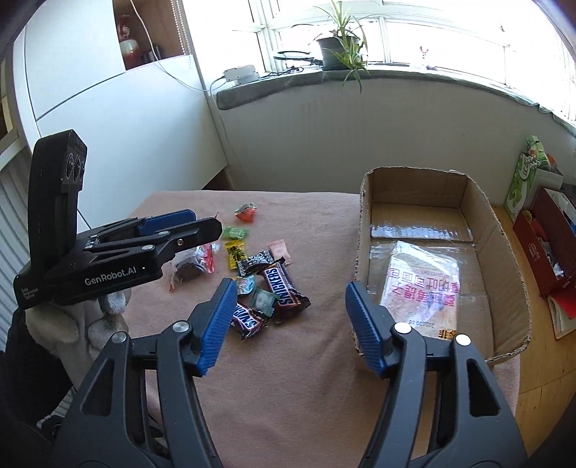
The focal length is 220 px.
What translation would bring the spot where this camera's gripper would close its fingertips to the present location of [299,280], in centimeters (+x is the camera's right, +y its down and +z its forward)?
(1.1, 2.8, 13.1)

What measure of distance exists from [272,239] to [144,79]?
0.65 metres

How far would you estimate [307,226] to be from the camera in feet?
1.08

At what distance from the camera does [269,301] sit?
0.741 feet

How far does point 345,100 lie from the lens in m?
0.59

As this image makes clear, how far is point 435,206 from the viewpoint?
0.968 ft

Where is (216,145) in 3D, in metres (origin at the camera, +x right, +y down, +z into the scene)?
(-0.302, -0.341, 0.850)

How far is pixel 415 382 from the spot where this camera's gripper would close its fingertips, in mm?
92

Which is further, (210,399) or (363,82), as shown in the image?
(363,82)

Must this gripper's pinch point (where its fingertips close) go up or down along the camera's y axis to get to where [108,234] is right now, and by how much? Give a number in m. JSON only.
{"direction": "up", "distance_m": 0.031}

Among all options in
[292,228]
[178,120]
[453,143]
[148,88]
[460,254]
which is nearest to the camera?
[460,254]

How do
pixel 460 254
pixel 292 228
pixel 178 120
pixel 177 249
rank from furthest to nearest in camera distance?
pixel 178 120
pixel 292 228
pixel 460 254
pixel 177 249

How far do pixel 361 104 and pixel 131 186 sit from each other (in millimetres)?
732

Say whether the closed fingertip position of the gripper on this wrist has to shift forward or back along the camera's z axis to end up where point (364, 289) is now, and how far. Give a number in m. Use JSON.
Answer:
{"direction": "back", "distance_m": 0.023}

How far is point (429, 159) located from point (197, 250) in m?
0.72

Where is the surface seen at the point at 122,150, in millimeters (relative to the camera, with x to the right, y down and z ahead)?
(-472, -217, 468)

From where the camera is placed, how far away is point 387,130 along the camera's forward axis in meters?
0.60

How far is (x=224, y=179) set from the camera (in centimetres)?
97.1

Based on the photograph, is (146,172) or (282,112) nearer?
(146,172)

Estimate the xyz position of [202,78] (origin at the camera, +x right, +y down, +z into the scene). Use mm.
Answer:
(-339, -581, 677)

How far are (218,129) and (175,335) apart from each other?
900mm

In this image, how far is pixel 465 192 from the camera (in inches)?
10.06

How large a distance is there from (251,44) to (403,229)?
140.4 centimetres

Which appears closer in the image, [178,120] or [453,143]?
[453,143]

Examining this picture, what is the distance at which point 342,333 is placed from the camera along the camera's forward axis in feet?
0.65

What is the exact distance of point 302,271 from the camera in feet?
0.89

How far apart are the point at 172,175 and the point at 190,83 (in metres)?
0.36
